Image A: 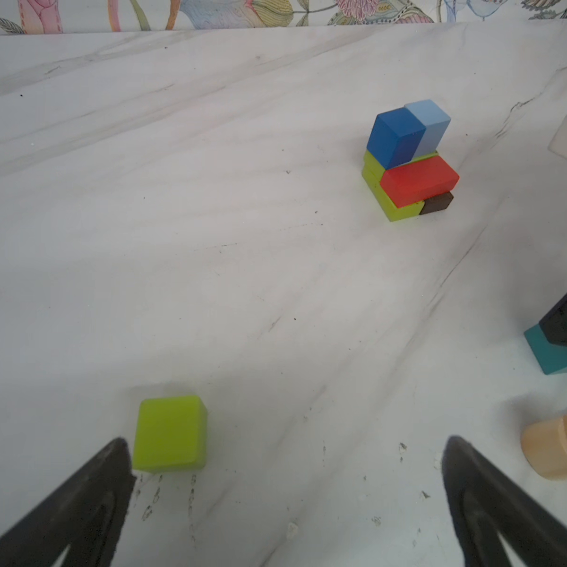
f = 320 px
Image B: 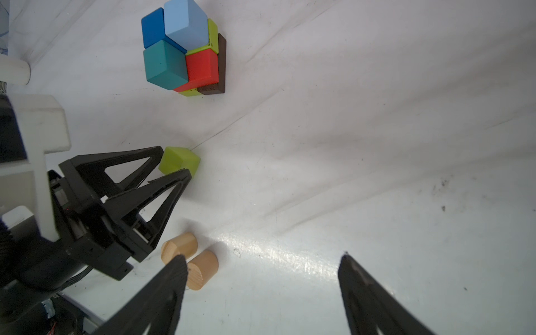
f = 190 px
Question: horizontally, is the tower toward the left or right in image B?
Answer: left

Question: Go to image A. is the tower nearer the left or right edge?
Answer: right

